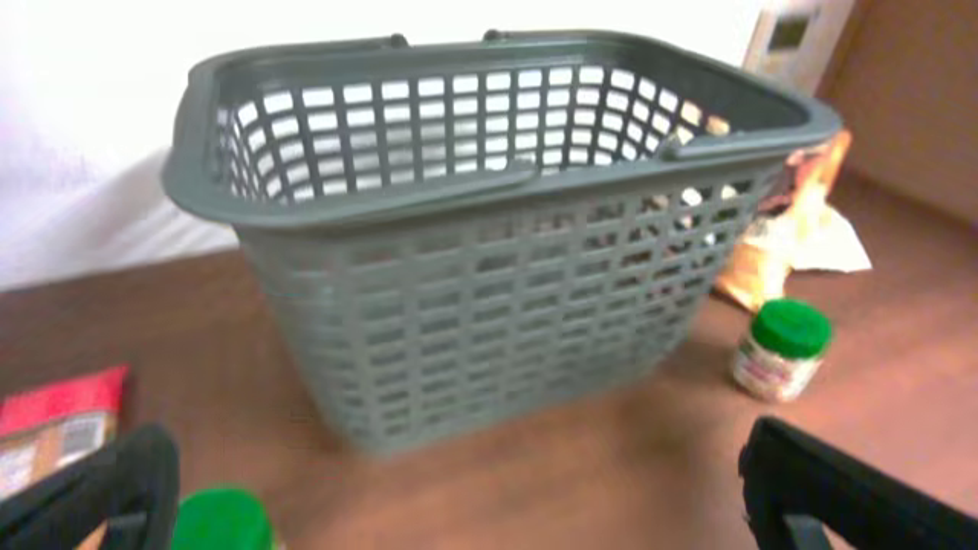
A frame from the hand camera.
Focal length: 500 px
How far across, left or right, is the green-lidded jar located at x=786, y=342 from the jaws? Report lengths in millimeters. Answer: right 269mm
my fingertips and the container located at x=486, y=196, less than 88mm apart? Answer: no
how far away is the green-lidded jar located at x=786, y=342 from the camera in this shot
Report lengths in millimeters. Answer: ~447mm
